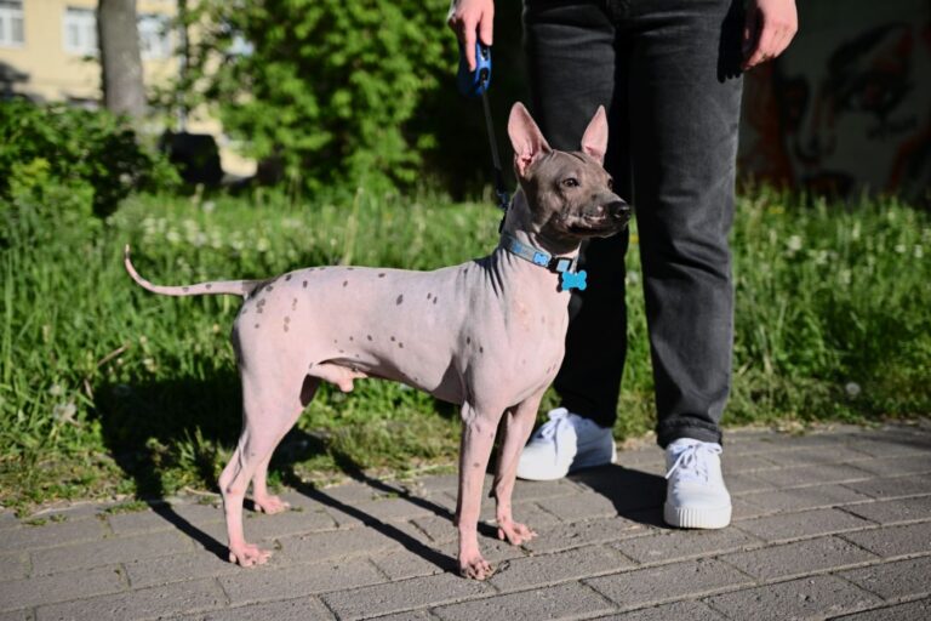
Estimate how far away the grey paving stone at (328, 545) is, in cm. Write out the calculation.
Edge pixels: (274, 557), (396, 541)
Physical size ~ 38.8 cm
Apparent size = sqrt((396 - 274)**2 + (557 - 541)**2) = 123 px
Focal length ~ 870 px
Depth = focal length * physical size / apparent size = 870 * 38.8 / 123 = 274.4 cm
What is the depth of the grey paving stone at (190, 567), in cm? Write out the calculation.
Edge pixels: (128, 580), (234, 564)
Physical size ~ 31.3 cm
Apparent size = sqrt((234 - 128)**2 + (580 - 564)**2) = 107 px
Depth = focal length * physical size / apparent size = 870 * 31.3 / 107 = 254.5 cm
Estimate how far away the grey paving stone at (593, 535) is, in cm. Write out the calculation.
Edge pixels: (525, 547), (645, 525)
Physical size ~ 39.4 cm
Apparent size = sqrt((645 - 525)**2 + (547 - 525)**2) = 122 px
Depth = focal length * physical size / apparent size = 870 * 39.4 / 122 = 281.0 cm
